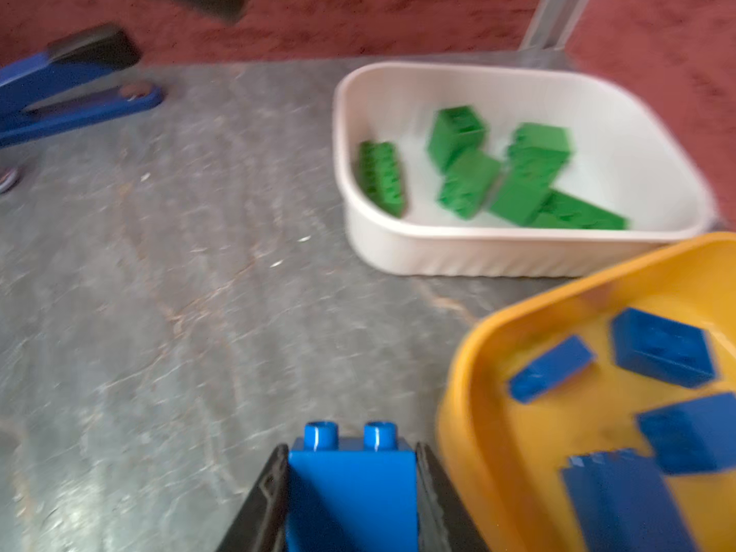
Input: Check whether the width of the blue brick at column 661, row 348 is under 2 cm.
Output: No
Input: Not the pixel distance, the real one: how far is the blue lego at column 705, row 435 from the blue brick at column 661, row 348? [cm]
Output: 5.0 cm
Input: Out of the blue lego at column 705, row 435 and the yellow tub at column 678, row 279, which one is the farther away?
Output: The yellow tub
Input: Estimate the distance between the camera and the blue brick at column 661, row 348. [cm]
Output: 21.2 cm
